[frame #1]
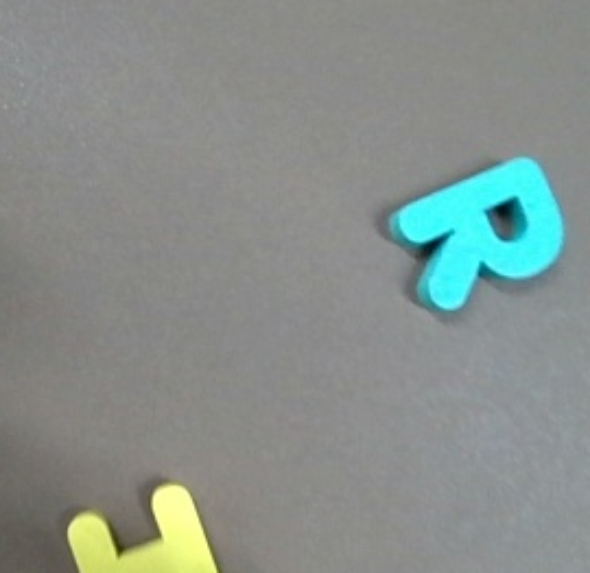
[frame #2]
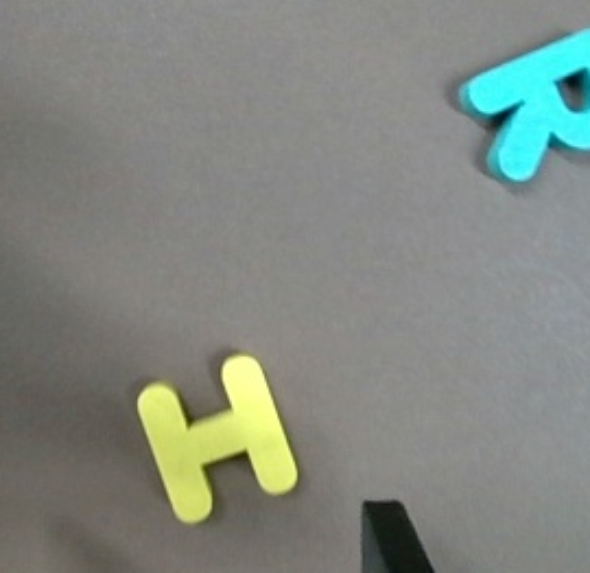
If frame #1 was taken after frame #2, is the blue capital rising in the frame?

No.

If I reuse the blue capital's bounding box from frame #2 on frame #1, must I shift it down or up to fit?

Down.

